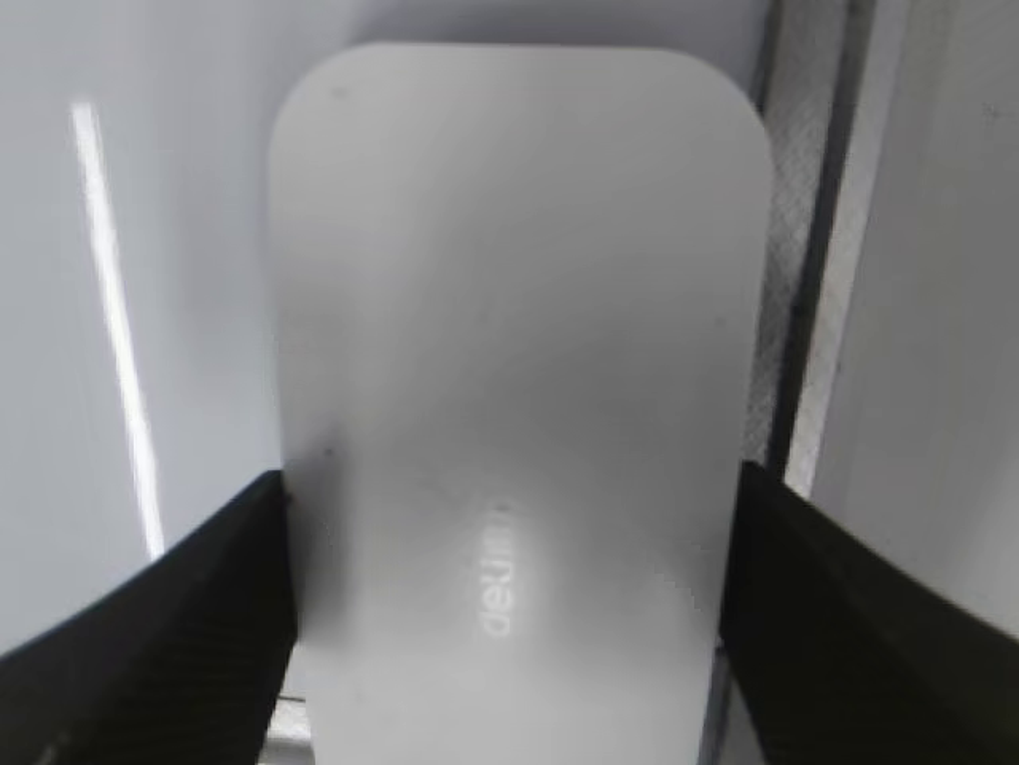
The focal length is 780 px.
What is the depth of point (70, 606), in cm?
17.3
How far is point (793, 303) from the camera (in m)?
0.132
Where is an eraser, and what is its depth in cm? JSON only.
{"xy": [511, 399], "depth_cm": 9.9}
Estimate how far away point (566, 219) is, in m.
0.093
